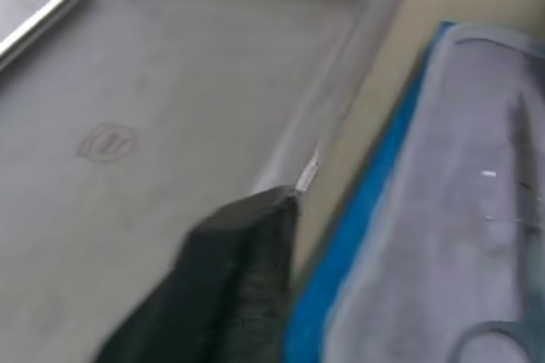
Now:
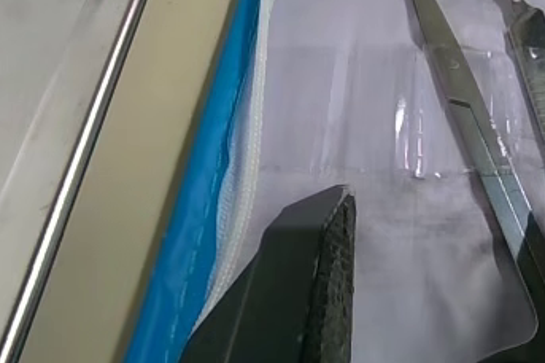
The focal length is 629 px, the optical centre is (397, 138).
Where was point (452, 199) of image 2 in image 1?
[506, 239]
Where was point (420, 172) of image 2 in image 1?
[492, 221]
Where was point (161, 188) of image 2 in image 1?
[344, 201]
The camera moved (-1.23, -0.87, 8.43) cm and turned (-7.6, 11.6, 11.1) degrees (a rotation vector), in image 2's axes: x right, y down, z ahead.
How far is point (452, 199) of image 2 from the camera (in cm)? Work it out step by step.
In image 1: (506, 239)
Lens distortion: small
Without the rotation = (506, 239) rotated by (7.6, -11.6, -11.1) degrees = (387, 144)
Disparity in x = 387 − 452 = -65 px
Pixels from centre = 387 − 397 = -10 px
Depth = (focal length × move right − pixels from centre × move ahead) / disparity = (629 × (-1.23) − (-10) × 8.43) / (-65) = (-773.67 − (-84.3)) / (-65) = -689.37 / (-65) = 10.6 cm
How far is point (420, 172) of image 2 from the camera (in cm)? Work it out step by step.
In image 1: (492, 221)
Lens distortion: small
Without the rotation = (492, 221) rotated by (7.6, -11.6, -11.1) degrees = (370, 130)
Disparity in x = 370 − 420 = -50 px
Pixels from centre = 370 − 397 = -27 px
Depth = (focal length × move right − pixels from centre × move ahead) / disparity = (629 × (-1.23) − (-27) × 8.43) / (-50) = (-773.67 − (-227.61)) / (-50) = -546.06 / (-50) = 10.9 cm
